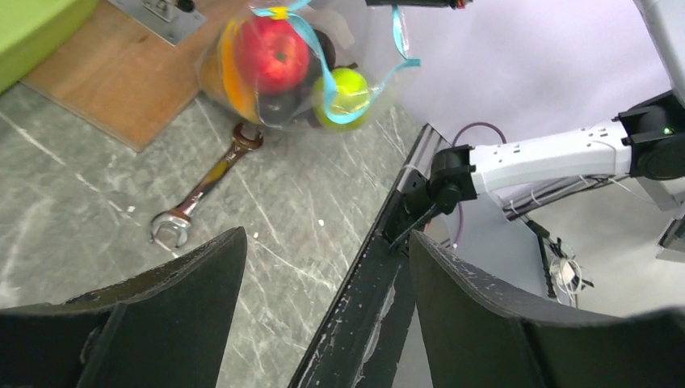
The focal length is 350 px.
[request] Quick one: lateral offset from the jaws to the lime-green tray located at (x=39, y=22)?
[reply] Around 27 cm to the left.
[request] Test item: indicate whether the wrench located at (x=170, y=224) is located left or right of the gripper.
[reply] The wrench? left.
[request] my fingertips and the red apple: how far apart?
[reply] About 26 cm.
[request] How far ahead, along the approach direction, is the wrench from the gripper fingers?
[reply] Around 14 cm to go.
